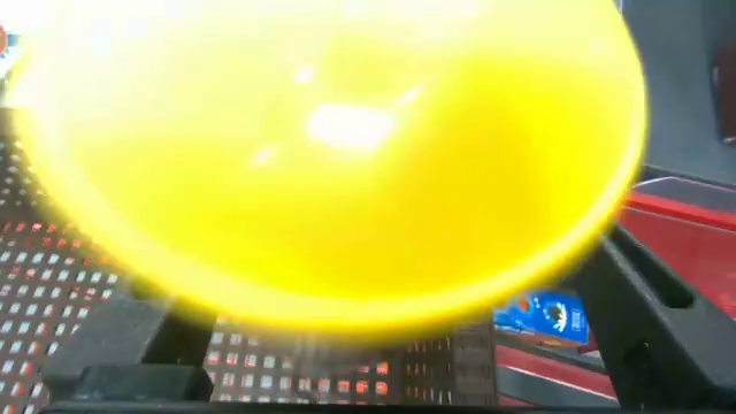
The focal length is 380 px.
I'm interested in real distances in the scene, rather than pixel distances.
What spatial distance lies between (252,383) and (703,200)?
0.728 ft

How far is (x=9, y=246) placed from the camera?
0.248 metres

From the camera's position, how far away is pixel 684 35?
0.485ft

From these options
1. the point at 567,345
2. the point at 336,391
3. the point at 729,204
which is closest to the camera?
the point at 729,204

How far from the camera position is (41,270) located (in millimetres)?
241

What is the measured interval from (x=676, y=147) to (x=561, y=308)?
1.130 feet

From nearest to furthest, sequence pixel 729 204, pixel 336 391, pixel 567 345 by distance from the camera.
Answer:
pixel 729 204
pixel 336 391
pixel 567 345

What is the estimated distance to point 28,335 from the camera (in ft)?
0.737

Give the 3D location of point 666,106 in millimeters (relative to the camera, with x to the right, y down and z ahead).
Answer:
(108, -38, 134)

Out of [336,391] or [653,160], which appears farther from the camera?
[336,391]

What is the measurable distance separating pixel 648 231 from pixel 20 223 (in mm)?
360

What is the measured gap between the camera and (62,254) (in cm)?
24.7

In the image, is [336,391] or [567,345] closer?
[336,391]

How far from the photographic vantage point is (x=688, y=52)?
0.144 metres

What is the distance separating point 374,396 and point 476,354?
0.271 feet

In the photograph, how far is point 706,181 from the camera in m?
0.121

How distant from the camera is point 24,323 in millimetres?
227

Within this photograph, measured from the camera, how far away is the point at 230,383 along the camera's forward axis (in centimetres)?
21.3

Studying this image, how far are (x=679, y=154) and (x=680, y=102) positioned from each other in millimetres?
23

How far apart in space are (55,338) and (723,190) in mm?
333

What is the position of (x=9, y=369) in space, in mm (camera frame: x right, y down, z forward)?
(-210, 92, 216)

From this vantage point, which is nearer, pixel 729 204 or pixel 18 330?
pixel 729 204

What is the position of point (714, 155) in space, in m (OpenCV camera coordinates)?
(0.116, -0.019, 0.125)
